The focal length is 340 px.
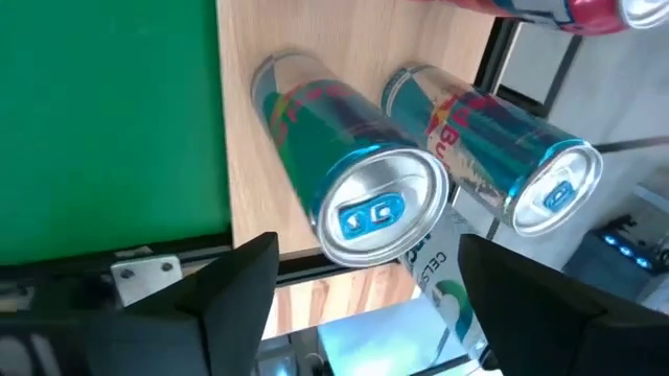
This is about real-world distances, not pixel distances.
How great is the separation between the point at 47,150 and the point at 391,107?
21.5 centimetres

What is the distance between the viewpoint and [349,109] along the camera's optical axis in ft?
0.429

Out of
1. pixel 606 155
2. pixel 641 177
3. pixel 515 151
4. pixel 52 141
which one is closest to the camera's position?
pixel 515 151

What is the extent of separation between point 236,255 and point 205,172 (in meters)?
0.181

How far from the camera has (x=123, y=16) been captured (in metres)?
0.181

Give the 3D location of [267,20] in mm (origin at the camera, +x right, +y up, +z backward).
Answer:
(-40, 94, -188)

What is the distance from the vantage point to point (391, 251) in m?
0.133

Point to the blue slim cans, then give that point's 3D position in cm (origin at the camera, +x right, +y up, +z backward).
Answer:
(360,193), at (0.7, -0.2, -11.3)

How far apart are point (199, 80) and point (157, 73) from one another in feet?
0.078

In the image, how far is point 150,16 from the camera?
0.609ft

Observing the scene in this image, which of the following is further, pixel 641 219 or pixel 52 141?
pixel 641 219

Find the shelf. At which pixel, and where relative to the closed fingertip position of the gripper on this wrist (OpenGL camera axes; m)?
(315, 48), offset (-0.025, 0.104, -0.096)

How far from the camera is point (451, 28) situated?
0.230 metres

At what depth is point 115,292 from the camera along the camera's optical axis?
256 mm

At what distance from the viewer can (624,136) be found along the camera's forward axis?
1.959 metres

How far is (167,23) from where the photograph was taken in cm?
19.0

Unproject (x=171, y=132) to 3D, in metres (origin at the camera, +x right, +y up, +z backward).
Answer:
(-0.111, 0.038, -0.223)

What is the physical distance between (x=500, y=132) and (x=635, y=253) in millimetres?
2965

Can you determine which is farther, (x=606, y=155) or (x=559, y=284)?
(x=606, y=155)
